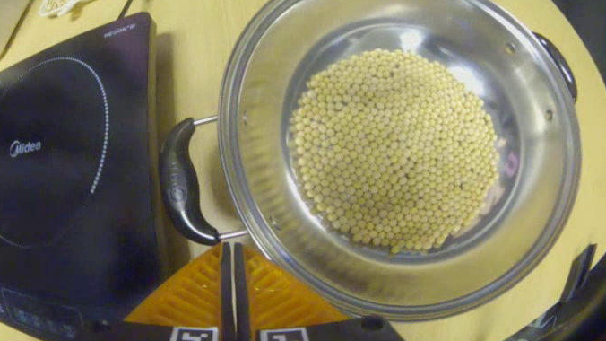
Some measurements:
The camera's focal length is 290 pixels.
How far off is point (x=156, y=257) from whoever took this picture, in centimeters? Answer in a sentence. The estimated depth of point (x=156, y=257) from the camera is 16.0 centimetres.
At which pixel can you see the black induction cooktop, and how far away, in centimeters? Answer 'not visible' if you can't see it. (x=54, y=160), 16.2 centimetres
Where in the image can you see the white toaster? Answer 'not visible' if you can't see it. not visible
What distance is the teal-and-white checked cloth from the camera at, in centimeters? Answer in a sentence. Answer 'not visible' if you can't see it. not visible
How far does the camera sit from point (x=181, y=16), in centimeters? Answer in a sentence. Point (x=181, y=16) appears at a camera distance of 26.0 centimetres.
